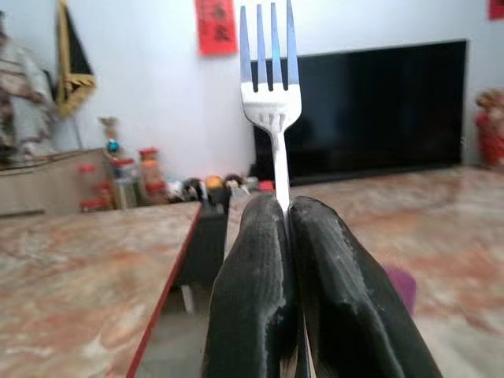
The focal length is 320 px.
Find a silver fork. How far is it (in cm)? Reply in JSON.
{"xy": [273, 109], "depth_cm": 12.3}
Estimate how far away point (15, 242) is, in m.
0.90
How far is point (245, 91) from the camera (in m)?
0.13
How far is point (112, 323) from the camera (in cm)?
48.9
